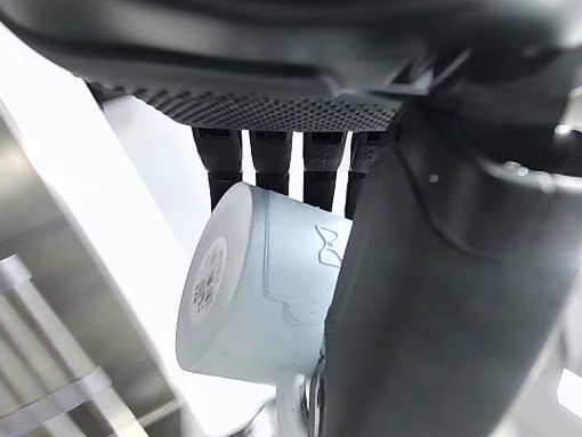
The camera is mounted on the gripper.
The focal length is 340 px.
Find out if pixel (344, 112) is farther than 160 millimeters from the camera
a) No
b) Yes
a) No
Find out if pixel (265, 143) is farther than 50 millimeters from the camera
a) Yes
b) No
a) Yes
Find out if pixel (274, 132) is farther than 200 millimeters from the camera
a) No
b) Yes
a) No
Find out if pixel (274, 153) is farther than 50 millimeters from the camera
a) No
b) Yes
b) Yes
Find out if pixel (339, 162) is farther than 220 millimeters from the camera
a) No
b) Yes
a) No
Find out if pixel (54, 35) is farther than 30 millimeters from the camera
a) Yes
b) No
a) Yes
